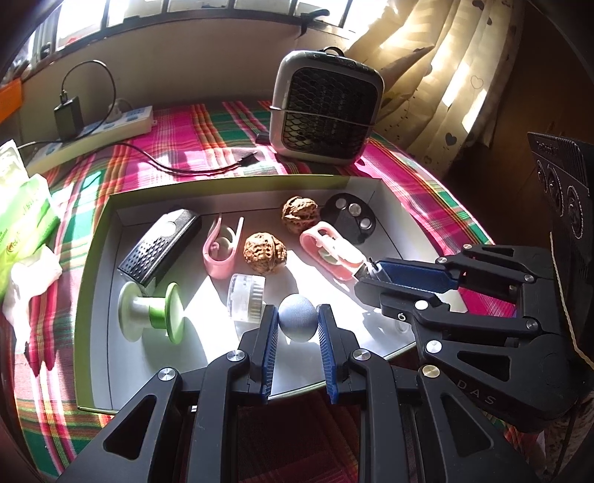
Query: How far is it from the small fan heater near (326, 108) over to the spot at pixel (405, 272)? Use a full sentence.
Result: Between the small fan heater near (326, 108) and the spot at pixel (405, 272), the distance is 7.1 inches.
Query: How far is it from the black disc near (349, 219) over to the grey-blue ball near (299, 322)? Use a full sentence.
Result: Between the black disc near (349, 219) and the grey-blue ball near (299, 322), the distance is 4.2 inches.
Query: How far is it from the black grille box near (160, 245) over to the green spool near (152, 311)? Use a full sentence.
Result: Between the black grille box near (160, 245) and the green spool near (152, 311), the distance is 1.8 inches.
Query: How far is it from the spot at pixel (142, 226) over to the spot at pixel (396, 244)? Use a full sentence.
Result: Between the spot at pixel (142, 226) and the spot at pixel (396, 244), the distance is 8.7 inches.
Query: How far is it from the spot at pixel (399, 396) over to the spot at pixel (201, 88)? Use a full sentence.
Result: Between the spot at pixel (399, 396) and the spot at pixel (201, 88), the distance is 22.1 inches.
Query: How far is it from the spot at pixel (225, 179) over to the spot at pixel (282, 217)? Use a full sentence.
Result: Between the spot at pixel (225, 179) and the spot at pixel (282, 217), the distance is 2.0 inches.
